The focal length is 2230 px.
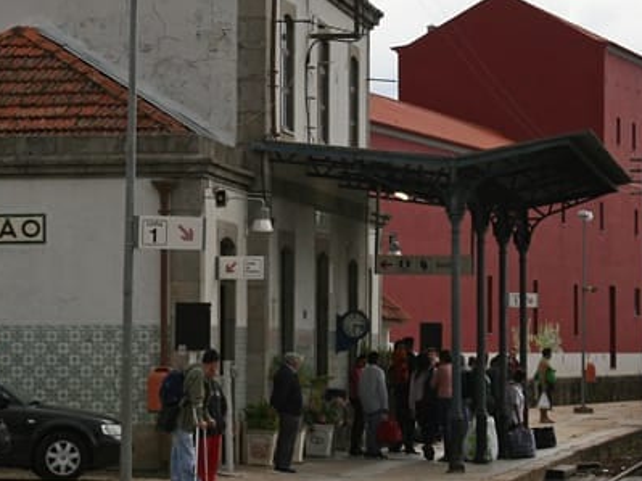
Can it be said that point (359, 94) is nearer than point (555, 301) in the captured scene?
Yes

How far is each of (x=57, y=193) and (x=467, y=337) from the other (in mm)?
39102

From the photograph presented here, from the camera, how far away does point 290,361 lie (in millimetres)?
29506

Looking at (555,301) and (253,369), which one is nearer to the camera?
(253,369)

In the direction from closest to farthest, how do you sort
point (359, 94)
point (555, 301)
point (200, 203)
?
point (200, 203), point (359, 94), point (555, 301)

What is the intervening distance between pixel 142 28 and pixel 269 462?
21.5 ft

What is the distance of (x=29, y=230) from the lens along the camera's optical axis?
29083 mm

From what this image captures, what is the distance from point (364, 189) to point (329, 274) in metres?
2.45

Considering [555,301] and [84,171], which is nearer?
[84,171]

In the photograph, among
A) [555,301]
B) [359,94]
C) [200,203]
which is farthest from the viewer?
[555,301]

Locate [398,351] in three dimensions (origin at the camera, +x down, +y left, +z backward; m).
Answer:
(1.81, -1.26, -36.53)

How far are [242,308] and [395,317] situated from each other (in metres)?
18.4

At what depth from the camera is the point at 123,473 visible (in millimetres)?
21480

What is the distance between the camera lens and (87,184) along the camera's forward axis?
29.1m

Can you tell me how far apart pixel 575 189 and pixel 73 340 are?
10264 mm

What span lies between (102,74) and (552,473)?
877 centimetres

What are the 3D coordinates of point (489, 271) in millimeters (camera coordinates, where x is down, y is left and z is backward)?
(916, -5069, -67203)

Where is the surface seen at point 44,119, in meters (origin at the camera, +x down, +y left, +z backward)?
(-1.62, 3.72, -29.94)

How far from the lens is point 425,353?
34.9 metres

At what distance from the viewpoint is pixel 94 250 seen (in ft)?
94.9

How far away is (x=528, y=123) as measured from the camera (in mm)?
77687

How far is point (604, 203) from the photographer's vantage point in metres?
76.7

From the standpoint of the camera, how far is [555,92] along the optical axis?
76.8 metres
